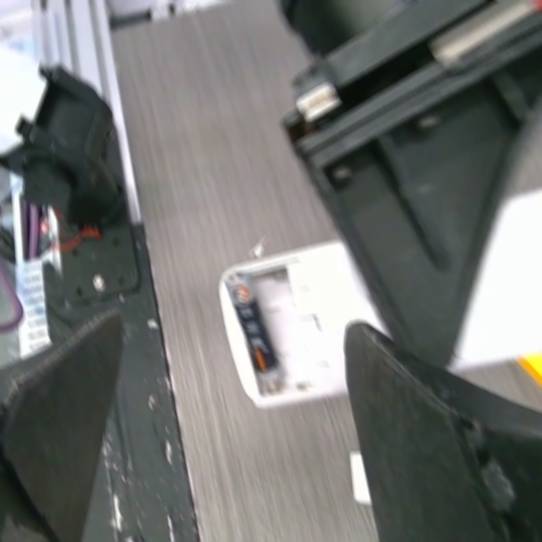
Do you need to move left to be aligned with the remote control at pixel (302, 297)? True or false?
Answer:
false
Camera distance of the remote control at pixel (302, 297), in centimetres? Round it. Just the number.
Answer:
18
